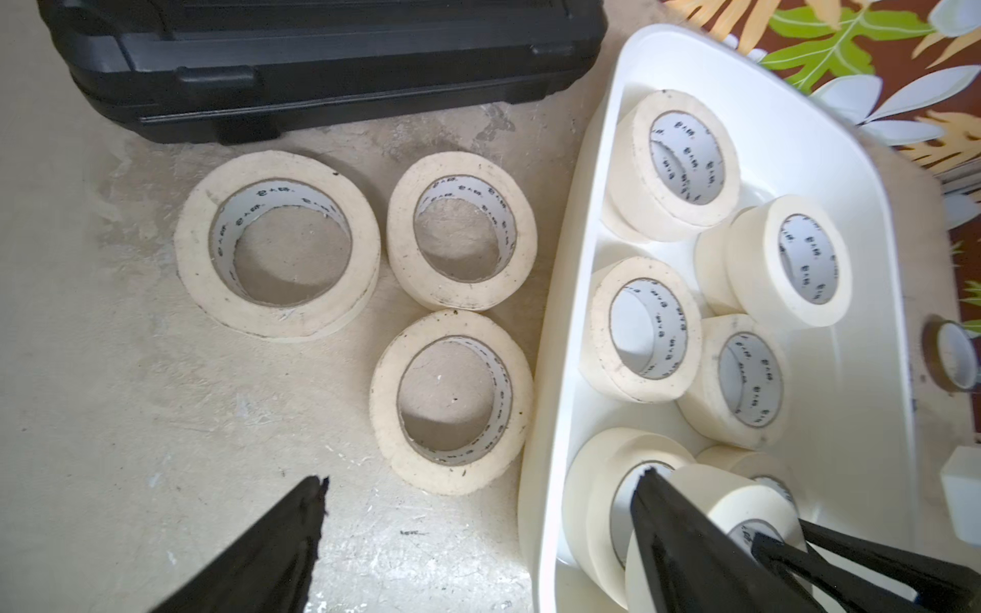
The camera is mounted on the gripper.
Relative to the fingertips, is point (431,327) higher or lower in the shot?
Higher

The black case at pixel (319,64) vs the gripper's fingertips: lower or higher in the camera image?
Higher

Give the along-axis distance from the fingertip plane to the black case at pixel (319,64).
0.190 metres

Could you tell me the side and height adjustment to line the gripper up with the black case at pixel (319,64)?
Left 0.104 metres, up 0.114 metres

